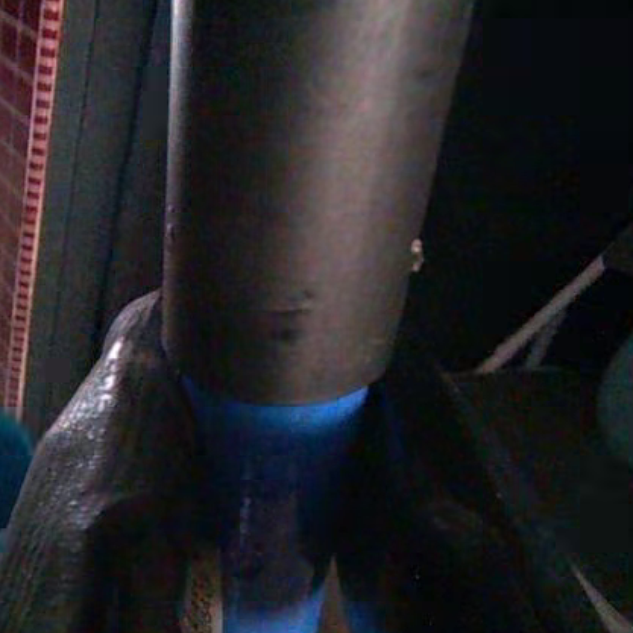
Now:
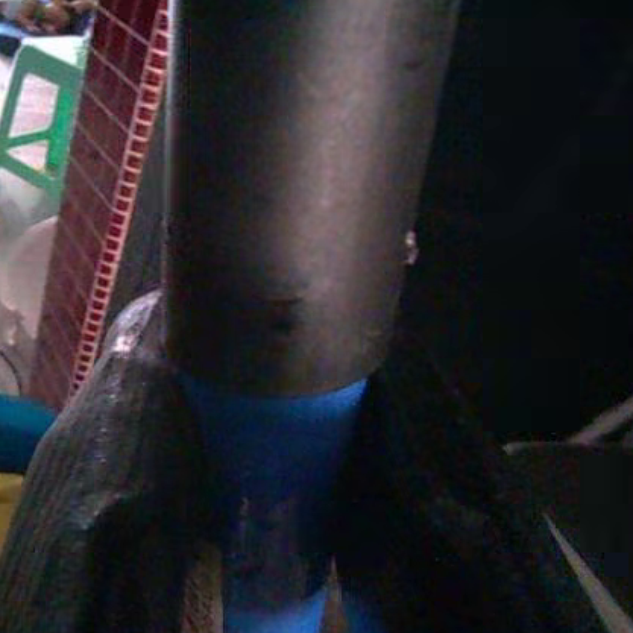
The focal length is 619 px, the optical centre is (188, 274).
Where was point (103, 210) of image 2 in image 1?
[16, 203]
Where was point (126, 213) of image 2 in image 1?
[38, 203]
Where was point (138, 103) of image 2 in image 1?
[35, 95]
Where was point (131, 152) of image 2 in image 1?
[34, 143]
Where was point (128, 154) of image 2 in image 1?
[31, 145]
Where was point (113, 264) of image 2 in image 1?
[31, 255]
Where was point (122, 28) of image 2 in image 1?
[11, 23]
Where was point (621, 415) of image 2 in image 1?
[522, 344]
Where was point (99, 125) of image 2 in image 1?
[3, 120]
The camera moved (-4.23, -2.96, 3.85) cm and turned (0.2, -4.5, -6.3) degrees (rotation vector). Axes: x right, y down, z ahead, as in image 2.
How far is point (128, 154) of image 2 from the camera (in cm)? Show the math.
Match in image 1: (31, 145)
Lens distortion: small
Without the rotation = (31, 145) rotated by (-0.2, 4.5, 6.3) degrees = (96, 136)
Shift in x = 96 - 128 = -32 px
Pixels from centre = 96 - 188 = -92 px
Depth = (focal length * move right - pixels from centre * move ahead) / shift = (619 * (-4.23) - (-92) * 3.85) / (-32) = (-2618.37 - (-354.2)) / (-32) = -2264.17 / (-32) = 70.8 cm
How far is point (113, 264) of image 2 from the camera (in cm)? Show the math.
Match in image 1: (31, 255)
Lens distortion: small
Without the rotation = (31, 255) rotated by (-0.2, 4.5, 6.3) degrees = (85, 243)
Shift in x = 85 - 113 = -28 px
Pixels from centre = 85 - 188 = -103 px
Depth = (focal length * move right - pixels from centre * move ahead) / shift = (619 * (-4.23) - (-103) * 3.85) / (-28) = (-2618.37 - (-396.55)) / (-28) = -2221.82 / (-28) = 79.4 cm
